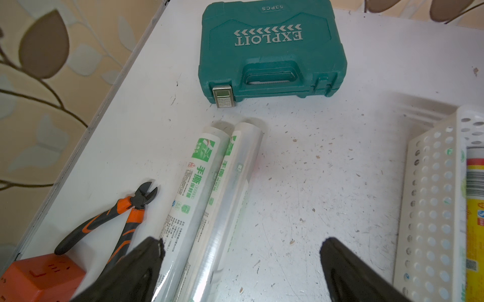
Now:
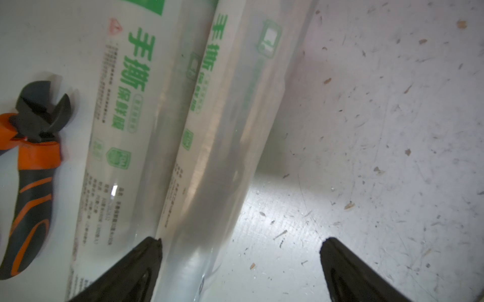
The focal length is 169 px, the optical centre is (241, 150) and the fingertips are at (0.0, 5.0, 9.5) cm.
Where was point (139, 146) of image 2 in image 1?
[194, 204]
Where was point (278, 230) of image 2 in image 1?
[255, 260]
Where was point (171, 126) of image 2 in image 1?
[204, 197]
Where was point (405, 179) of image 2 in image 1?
[316, 224]
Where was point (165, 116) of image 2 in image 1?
[203, 193]
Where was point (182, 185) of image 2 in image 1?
[208, 220]
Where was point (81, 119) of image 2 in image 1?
[158, 199]
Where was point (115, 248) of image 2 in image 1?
[174, 253]
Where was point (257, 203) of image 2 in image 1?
[242, 242]
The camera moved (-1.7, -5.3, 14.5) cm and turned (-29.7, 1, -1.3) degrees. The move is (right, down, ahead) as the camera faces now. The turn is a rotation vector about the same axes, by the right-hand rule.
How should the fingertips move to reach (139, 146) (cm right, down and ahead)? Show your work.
Match in image 1: (194, 204)
Lens distortion: small
Corrected for the turn = (194, 204) rotated by (29.7, -1, 1.3) degrees = (192, 113)
Shift in x = 192 − 139 = 53 px
Pixels from centre = 192 − 241 = -49 px
Depth = (focal length × move right − pixels from centre × move ahead) / shift = (169 × (-1.7) − (-49) × 14.5) / 53 = (-287.3 − (-710.5)) / 53 = 423.2 / 53 = 8.0 cm
Right of the camera = (x − centre x) × depth / focal length = (139 − 241) × 8.0 / 169 = -4.8 cm
Down from the camera = (y − centre y) × depth / focal length = (146 − 150) × 8.0 / 169 = -0.2 cm
From the fingertips = (right, down, depth) − fingertips = (-4.8, -0.2, 8.0) − (0.0, 5.0, 9.5) = (-4.8, -5.2, -1.5) cm
Between the fingers? no
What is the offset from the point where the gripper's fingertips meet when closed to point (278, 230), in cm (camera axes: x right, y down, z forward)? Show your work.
Match in image 1: (255, 260)
Lens distortion: small, but non-square pixels can throw off triangulation
Depth by eye ≈ 14.0 cm
Right of the camera ≈ 3.1 cm
Down from the camera ≈ 6.3 cm
From the fingertips = (right, down, depth) − fingertips = (3.1, 6.3, 14.0) − (0.0, 5.0, 9.5) = (3.1, 1.3, 4.5) cm
Between the fingers? no
